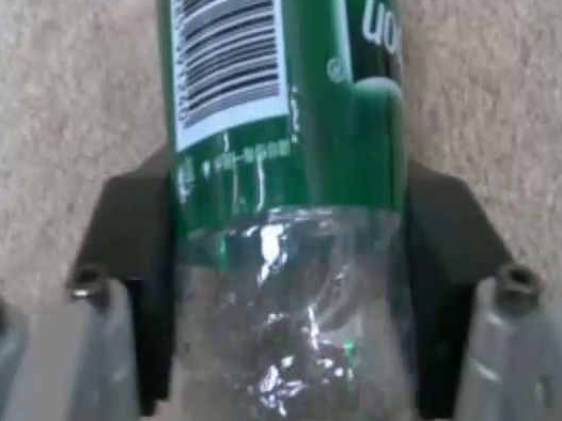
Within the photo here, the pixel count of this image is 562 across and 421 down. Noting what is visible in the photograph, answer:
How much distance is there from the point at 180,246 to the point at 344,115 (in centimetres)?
4.0

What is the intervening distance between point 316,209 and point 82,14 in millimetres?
96

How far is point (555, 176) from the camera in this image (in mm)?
150

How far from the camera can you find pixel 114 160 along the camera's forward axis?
0.483 feet

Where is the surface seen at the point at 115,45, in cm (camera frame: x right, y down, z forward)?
(-5.0, -3.7, 15.3)

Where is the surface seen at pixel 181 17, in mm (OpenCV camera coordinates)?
(-22, -31, 110)

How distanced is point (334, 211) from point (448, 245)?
0.022 metres

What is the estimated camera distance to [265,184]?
10.2cm

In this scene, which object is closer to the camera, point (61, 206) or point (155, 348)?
point (155, 348)

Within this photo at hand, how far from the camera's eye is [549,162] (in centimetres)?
15.1

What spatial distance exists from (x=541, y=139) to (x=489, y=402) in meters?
0.080

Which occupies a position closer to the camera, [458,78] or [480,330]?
[480,330]

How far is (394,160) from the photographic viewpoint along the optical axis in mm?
113

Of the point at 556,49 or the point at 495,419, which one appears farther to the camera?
the point at 556,49

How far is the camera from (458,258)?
0.331 ft

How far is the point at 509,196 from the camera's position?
149 mm

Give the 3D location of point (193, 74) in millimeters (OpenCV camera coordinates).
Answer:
(-19, -22, 109)

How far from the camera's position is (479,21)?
0.515 feet

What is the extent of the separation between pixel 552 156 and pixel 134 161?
0.117 metres

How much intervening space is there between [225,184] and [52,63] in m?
0.079

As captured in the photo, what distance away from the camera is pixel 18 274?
0.142 meters
